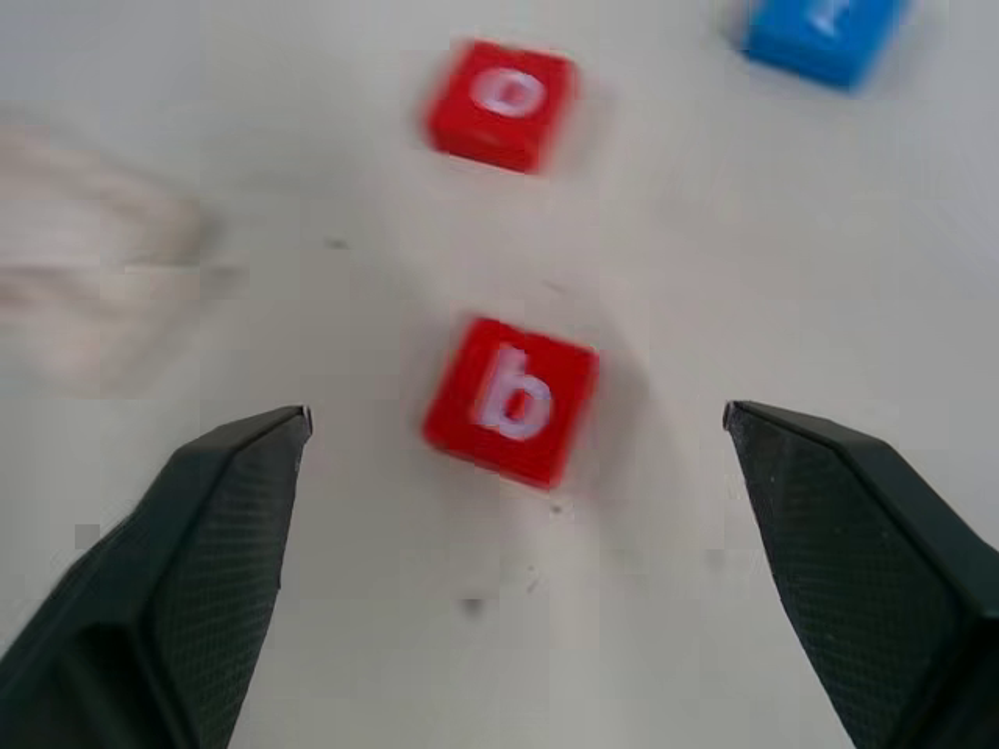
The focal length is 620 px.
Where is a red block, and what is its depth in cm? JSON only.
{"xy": [511, 398], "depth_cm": 14.0}
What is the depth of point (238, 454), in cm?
7.6
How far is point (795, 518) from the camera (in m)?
0.082
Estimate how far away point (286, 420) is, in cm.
9.5
